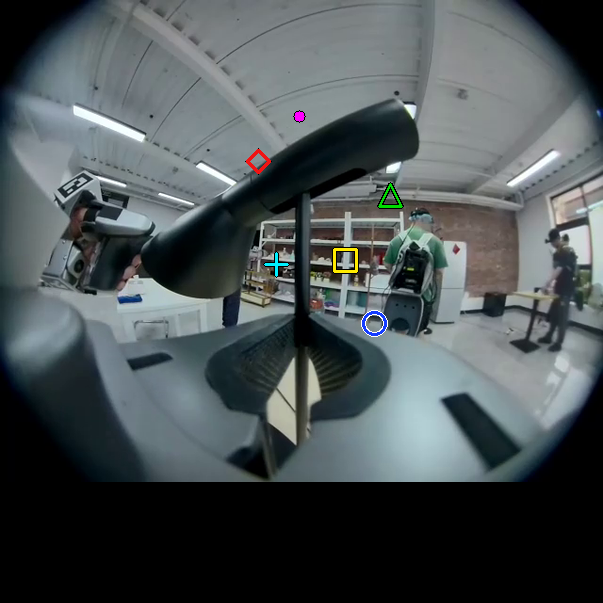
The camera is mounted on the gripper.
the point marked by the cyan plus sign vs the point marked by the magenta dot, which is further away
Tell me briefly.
The point marked by the cyan plus sign is further away.
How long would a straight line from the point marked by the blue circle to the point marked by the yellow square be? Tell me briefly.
About 4.0 feet apart.
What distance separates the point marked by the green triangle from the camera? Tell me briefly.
About 8.5 feet from the camera.
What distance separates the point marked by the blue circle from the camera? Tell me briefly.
Somewhere near 7.1 feet.
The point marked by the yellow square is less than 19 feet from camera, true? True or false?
true
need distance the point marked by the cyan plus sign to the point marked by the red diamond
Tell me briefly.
The distance is about 7.7 feet.
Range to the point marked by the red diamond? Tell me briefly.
Maybe 8.0 feet.
